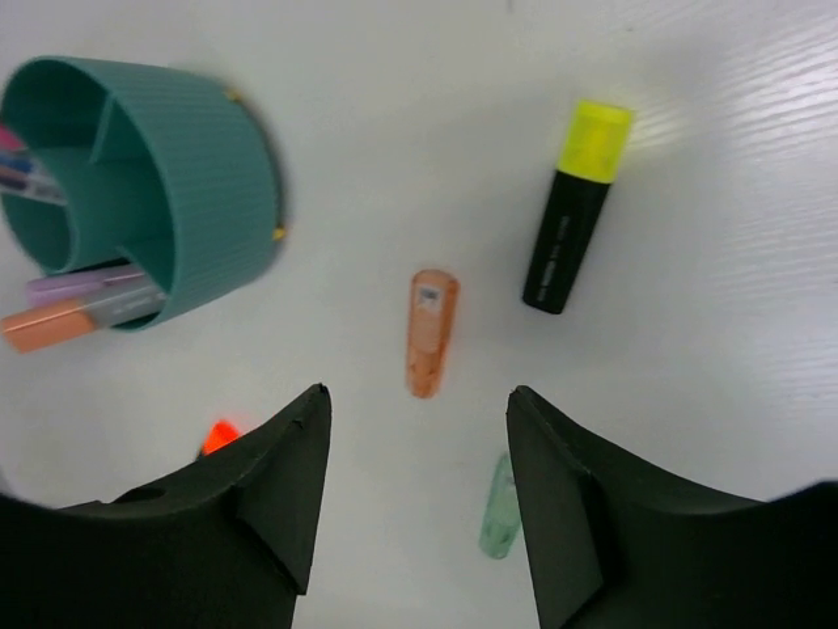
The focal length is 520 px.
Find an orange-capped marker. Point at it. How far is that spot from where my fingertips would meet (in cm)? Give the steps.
Where the fingertips would meet: at (418, 396), depth ≈ 14.9 cm
Orange-capped marker: at (435, 288), depth ≈ 29.8 cm
Forward = object depth - fingertip depth = 29.8 - 14.9 = 14.9 cm
Right of the fingertips ≈ 0.7 cm
Down from the fingertips ≈ -4.0 cm
Total distance = sqrt(forward^2 + right^2 + down^2) = sqrt(14.9^2 + 0.7^2 + (-4.0)^2) = 15.4 cm
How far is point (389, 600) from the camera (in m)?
0.434
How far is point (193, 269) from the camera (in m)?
0.272
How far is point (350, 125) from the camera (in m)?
0.299
